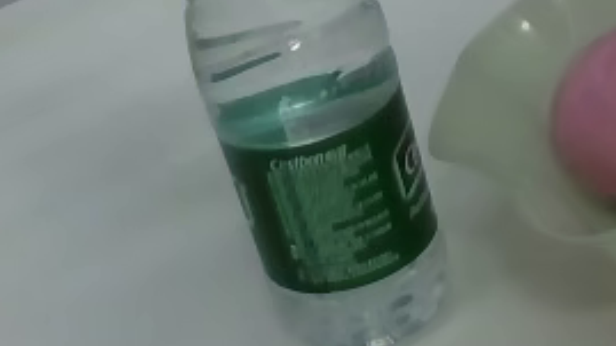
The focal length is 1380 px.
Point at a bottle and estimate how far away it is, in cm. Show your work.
Location: (285, 17)
Endpoints: (206, 101), (389, 40)
Apparent size = sqrt((389 - 206)^2 + (101 - 40)^2) = 193 px
Actual size ≈ 5.6 cm
Distance from the camera = focal length * actual size / apparent size = 1380 * 5.6 / 193 = 40.0 cm
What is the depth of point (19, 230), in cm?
58.9
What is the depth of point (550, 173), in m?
0.455
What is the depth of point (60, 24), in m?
0.792
